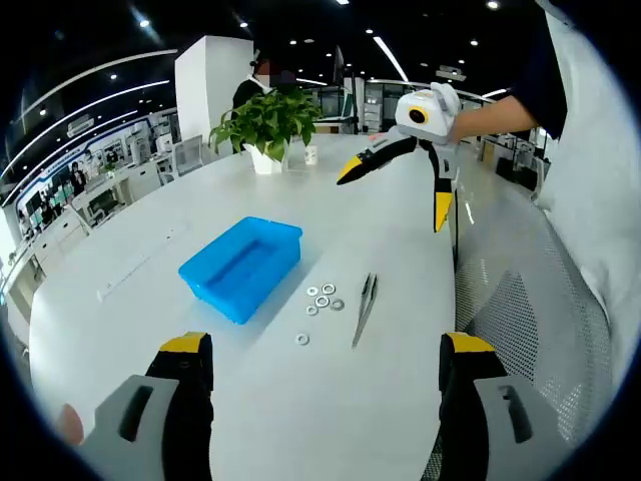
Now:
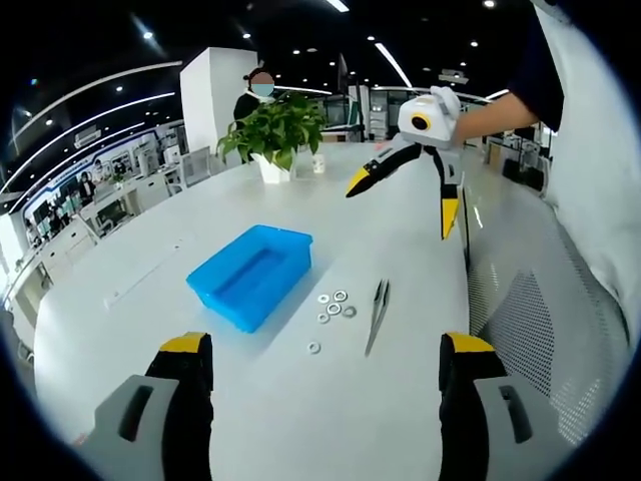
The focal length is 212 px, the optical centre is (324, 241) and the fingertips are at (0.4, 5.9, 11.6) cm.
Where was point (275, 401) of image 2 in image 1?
[267, 392]
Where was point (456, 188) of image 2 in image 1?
[450, 183]
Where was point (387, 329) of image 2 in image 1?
[374, 323]
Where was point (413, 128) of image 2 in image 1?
[410, 121]
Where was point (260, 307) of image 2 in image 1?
[251, 298]
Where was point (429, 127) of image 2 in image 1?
[426, 121]
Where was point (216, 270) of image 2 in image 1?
[208, 261]
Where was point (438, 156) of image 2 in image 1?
[433, 151]
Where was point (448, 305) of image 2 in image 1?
[437, 301]
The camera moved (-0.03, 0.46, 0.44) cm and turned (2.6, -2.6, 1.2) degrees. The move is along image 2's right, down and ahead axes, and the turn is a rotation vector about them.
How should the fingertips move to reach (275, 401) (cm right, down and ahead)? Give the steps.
In image 1: (267, 392)
Lens distortion: too large to triangulate
Depth ≈ 16.2 cm
Right of the camera ≈ -4.8 cm
Down from the camera ≈ 15.8 cm
Offset = (right, down, depth) - fingertips = (-4.8, 15.8, 16.2) - (0.4, 5.9, 11.6) = (-5.2, 9.9, 4.6) cm
If I closed now, would that point be between the fingertips? no
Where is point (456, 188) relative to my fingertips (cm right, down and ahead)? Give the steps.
In image 1: (450, 183)
Lens distortion: too large to triangulate
Depth ≈ 21.5 cm
Right of the camera ≈ 16.0 cm
Down from the camera ≈ -6.4 cm
Offset = (right, down, depth) - fingertips = (16.0, -6.4, 21.5) - (0.4, 5.9, 11.6) = (15.6, -12.3, 9.9) cm
If I closed now, would that point be between the fingertips? no
